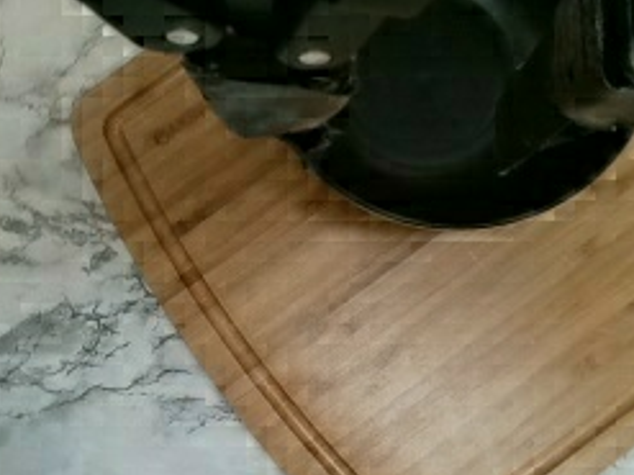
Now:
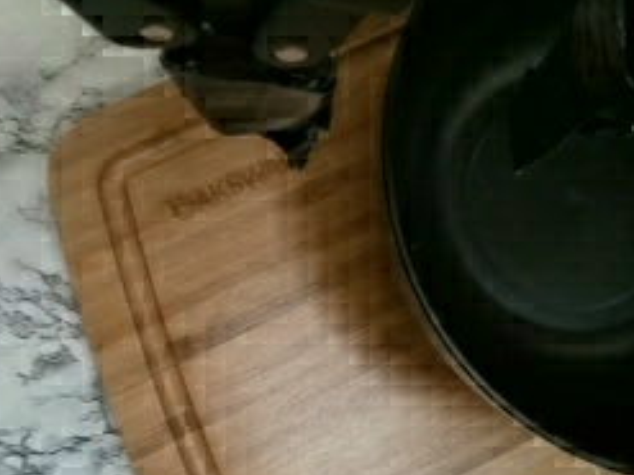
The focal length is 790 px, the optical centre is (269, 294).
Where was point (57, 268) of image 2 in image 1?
[93, 196]
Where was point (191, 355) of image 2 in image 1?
[186, 231]
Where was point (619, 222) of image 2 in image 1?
[461, 85]
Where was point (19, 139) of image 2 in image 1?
[51, 119]
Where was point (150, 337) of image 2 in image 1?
[158, 226]
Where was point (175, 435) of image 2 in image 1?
[186, 284]
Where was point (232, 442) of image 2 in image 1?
[224, 282]
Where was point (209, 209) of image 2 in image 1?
[179, 134]
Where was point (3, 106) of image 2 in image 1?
[37, 99]
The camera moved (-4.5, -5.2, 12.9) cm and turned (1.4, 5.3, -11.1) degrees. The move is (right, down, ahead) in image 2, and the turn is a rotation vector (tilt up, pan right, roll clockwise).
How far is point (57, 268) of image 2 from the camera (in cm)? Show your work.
Same point in image 1: (93, 196)
Lens distortion: small
With the camera's turn undone = (93, 196) rotated by (-1.4, -5.3, 11.1) degrees = (37, 173)
Disparity in y = 173 − 268 = -95 px
Pixels from centre = 173 − 294 = -121 px
Depth = (focal length × move down − pixels from centre × move ahead) / disparity = (790 × (-5.2) − (-121) × 12.9) / (-95) = (-4108 − (-1560.9)) / (-95) = -2547.1 / (-95) = 26.8 cm
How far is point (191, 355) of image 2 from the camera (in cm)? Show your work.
Same point in image 1: (186, 231)
Lens distortion: small
With the camera's turn undone = (186, 231) rotated by (-1.4, -5.3, 11.1) degrees = (124, 227)
Disparity in y = 227 − 355 = -128 px
Pixels from centre = 227 − 294 = -67 px
Depth = (focal length × move down − pixels from centre × move ahead) / disparity = (790 × (-5.2) − (-67) × 12.9) / (-128) = (-4108 − (-864.3)) / (-128) = -3243.7 / (-128) = 25.3 cm
